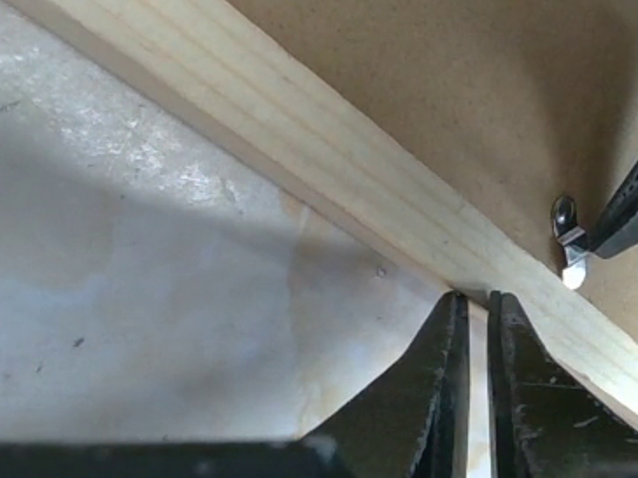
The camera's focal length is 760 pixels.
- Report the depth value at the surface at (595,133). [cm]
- roughly 16.5 centimetres
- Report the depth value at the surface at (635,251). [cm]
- roughly 18.4 centimetres
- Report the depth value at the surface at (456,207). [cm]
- roughly 13.6 centimetres
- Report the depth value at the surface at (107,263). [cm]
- roughly 13.0 centimetres
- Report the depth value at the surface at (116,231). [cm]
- roughly 12.9 centimetres
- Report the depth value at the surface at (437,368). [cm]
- roughly 10.3 centimetres
